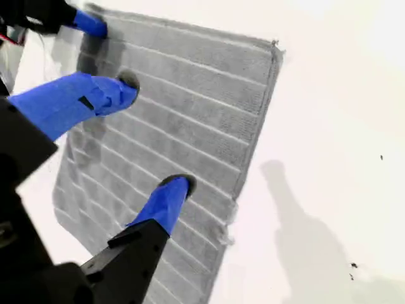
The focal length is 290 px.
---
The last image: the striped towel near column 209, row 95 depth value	267 mm.
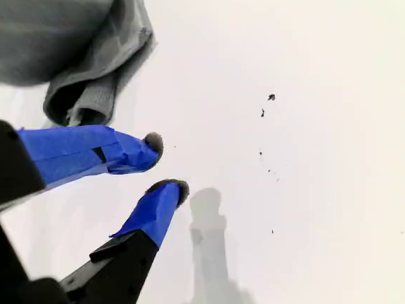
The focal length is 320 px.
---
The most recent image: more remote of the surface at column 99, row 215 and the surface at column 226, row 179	The surface at column 99, row 215.
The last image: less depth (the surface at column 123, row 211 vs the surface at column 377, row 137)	The surface at column 377, row 137.
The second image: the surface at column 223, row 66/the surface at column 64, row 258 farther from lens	The surface at column 64, row 258.
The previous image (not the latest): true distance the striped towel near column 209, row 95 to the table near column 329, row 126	111 mm.
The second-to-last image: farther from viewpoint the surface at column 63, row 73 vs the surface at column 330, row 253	The surface at column 63, row 73.
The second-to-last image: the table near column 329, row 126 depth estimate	205 mm.
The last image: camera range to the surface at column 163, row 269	163 mm.
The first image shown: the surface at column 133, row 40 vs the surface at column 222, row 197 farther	The surface at column 133, row 40.
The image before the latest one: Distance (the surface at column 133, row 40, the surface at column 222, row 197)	210 mm.
